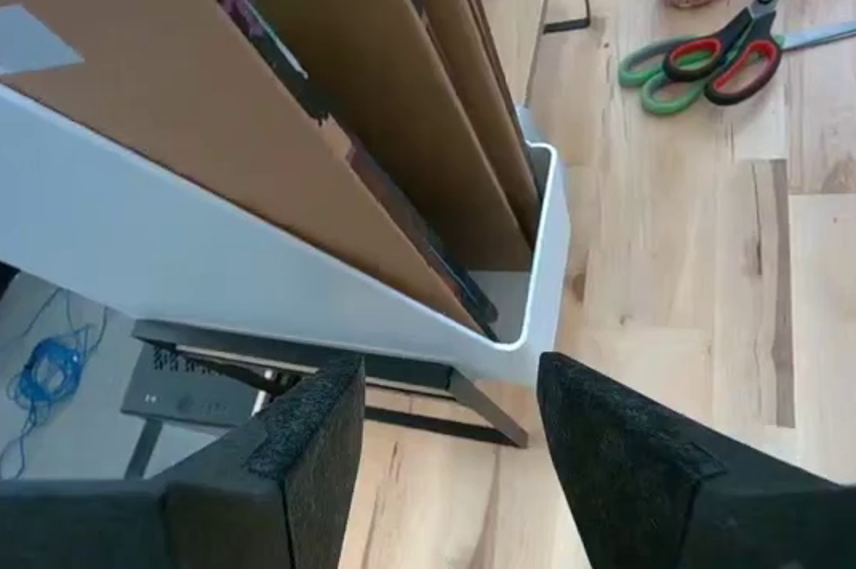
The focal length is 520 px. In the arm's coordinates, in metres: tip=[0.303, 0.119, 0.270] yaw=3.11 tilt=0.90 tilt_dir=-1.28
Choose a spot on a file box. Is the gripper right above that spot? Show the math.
File box: at (215, 232)
Spot straight below the gripper: (583, 502)
Gap right in the picture ≈ -0.070 m
Gap up in the picture ≈ 0.051 m
Picture right, in the arm's axes = (cos(yaw), sin(yaw)) = (cos(3.11), sin(3.11)) = (-1.000, 0.032)
Picture up, in the arm's axes = (-sin(yaw), cos(yaw)) = (-0.032, -1.000)
Move = gap right × picture right + gap up × picture up = -0.070 × (-1.000, 0.032) + 0.051 × (-0.032, -1.000) = (0.068, -0.053) m
Target = tip + move = (0.303, 0.119) + (0.068, -0.053) = (0.371, 0.066) m
Distance to move = √(0.068² + (-0.053)²) = 0.086 m
Lined up (within 0.02 m)? 0.086 ≥ 0.02, so no
